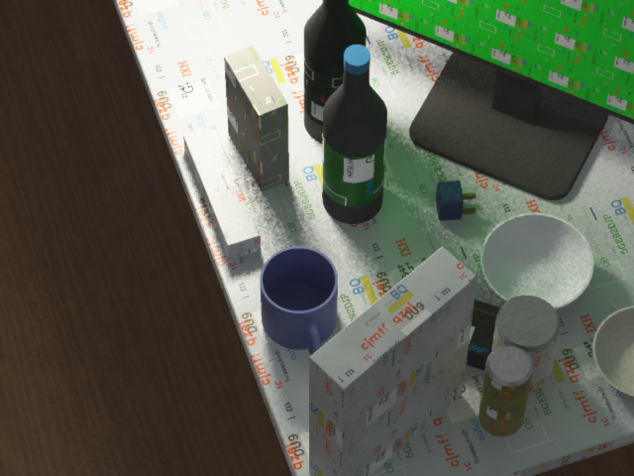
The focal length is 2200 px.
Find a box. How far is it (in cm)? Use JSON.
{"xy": [390, 369], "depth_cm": 235.7}
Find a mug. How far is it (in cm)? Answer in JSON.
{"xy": [299, 297], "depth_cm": 266.3}
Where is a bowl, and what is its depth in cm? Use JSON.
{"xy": [537, 259], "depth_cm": 269.3}
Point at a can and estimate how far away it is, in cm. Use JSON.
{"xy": [530, 333], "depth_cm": 251.8}
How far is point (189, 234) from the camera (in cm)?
359.4
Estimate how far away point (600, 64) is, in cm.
260.7
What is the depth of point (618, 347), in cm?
262.9
